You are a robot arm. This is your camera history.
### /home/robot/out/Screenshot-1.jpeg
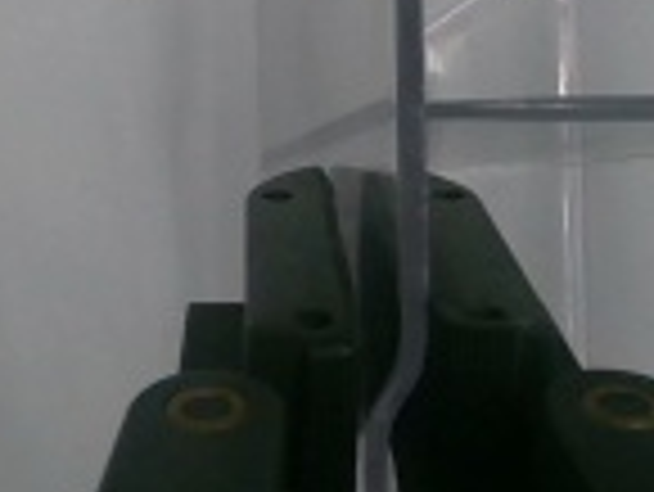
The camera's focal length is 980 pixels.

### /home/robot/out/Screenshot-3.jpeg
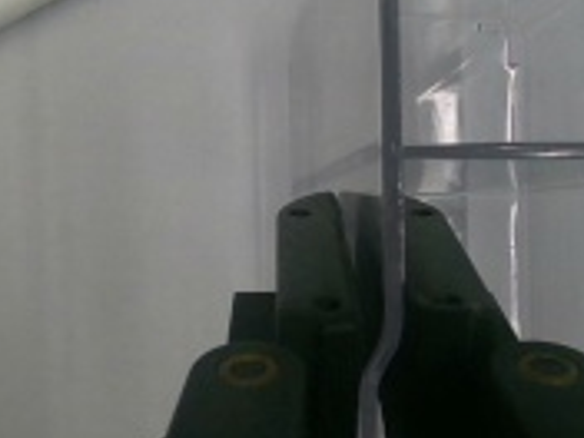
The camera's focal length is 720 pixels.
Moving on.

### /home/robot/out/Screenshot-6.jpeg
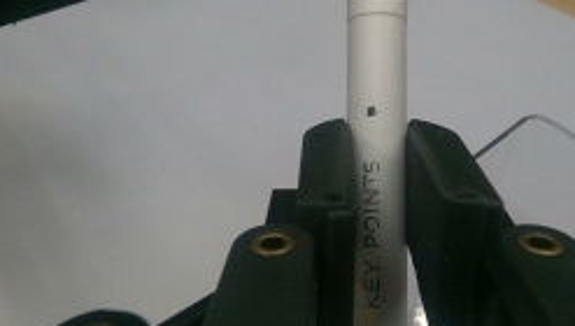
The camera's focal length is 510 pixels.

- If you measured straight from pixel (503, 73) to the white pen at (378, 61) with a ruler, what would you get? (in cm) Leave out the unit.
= 32.2
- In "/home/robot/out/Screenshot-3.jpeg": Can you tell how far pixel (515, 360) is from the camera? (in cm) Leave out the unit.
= 7.3
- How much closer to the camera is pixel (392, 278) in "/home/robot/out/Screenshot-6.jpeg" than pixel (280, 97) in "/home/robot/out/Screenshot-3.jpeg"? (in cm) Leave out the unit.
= 10.1
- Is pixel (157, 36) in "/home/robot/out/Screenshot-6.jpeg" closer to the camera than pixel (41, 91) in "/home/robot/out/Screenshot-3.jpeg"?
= no
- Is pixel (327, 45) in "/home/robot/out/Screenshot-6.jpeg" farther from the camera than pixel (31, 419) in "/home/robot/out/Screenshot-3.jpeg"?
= yes
